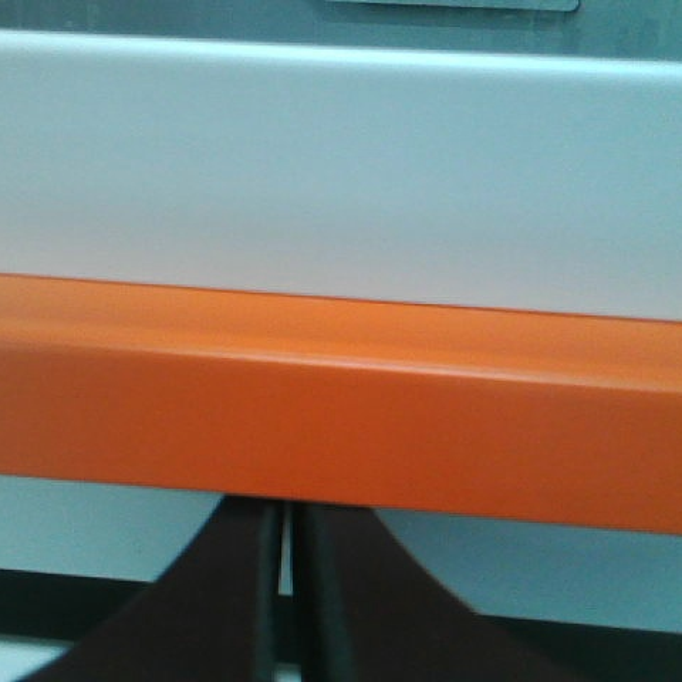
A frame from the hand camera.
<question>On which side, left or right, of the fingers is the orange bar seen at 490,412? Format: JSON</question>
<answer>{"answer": "right"}</answer>
